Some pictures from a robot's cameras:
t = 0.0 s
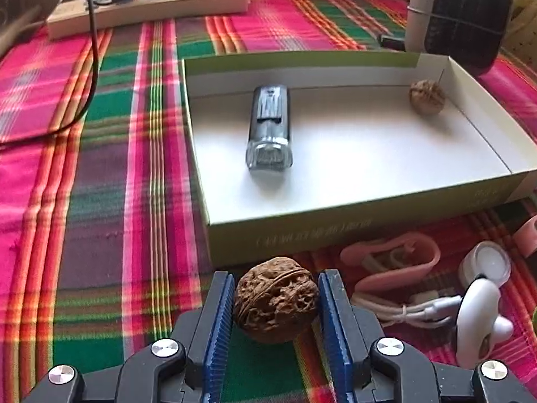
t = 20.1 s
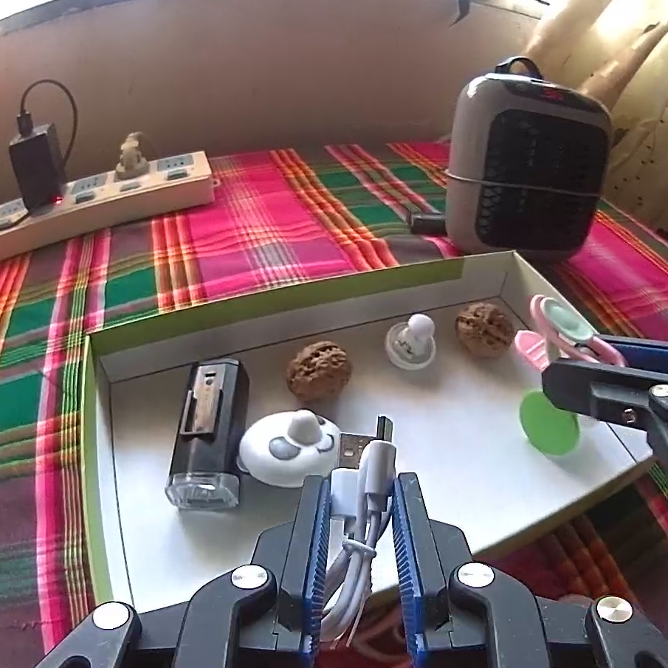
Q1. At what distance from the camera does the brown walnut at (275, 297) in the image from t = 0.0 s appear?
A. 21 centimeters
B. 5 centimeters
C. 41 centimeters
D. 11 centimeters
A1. D.

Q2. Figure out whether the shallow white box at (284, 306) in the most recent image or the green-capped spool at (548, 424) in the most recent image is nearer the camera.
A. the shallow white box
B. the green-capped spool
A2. B.

